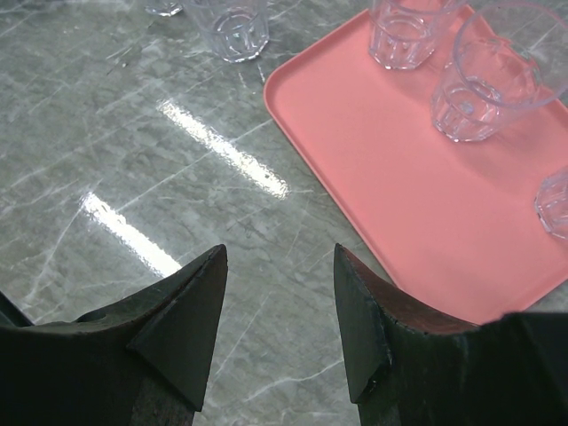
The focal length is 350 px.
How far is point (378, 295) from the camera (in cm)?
9.0
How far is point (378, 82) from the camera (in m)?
0.344
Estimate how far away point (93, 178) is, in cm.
35.3
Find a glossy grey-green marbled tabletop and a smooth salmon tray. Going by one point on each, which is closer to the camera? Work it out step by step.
Glossy grey-green marbled tabletop: at (133, 152), depth ≈ 35.5 cm
Smooth salmon tray: at (399, 195), depth ≈ 32.3 cm
Depths: 32.3 < 35.5
Closer to the camera: smooth salmon tray
